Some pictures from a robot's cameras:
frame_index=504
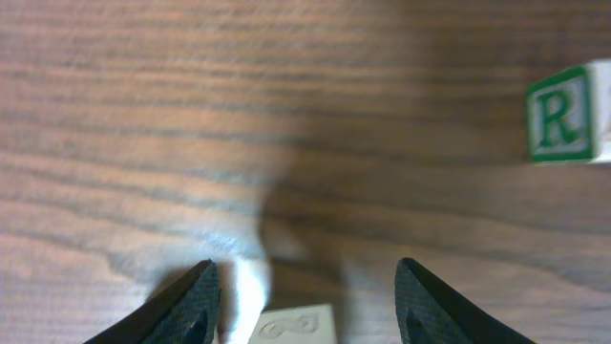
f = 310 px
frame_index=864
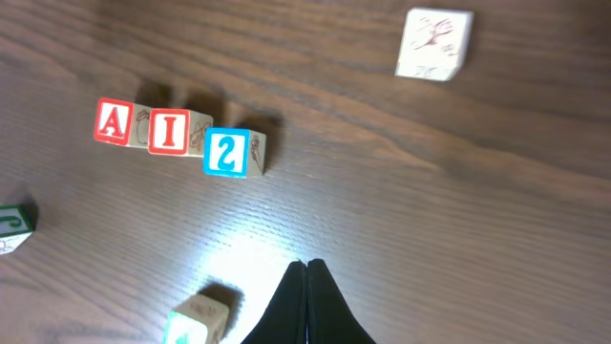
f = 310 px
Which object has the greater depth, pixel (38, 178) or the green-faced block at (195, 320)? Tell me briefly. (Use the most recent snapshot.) Pixel (38, 178), it's more distant.
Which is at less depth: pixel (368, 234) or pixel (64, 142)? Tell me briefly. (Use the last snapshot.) Pixel (368, 234) is the nearer one.
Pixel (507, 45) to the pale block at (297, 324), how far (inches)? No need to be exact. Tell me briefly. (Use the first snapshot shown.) Looks like 5in.
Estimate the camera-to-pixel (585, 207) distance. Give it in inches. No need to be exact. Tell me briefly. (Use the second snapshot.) 7in.
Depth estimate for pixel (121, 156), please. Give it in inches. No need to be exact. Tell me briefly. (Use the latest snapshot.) The camera is 10in from pixel (121, 156).
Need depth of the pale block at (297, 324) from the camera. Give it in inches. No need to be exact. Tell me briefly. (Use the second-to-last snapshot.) Somewhere near 5in.
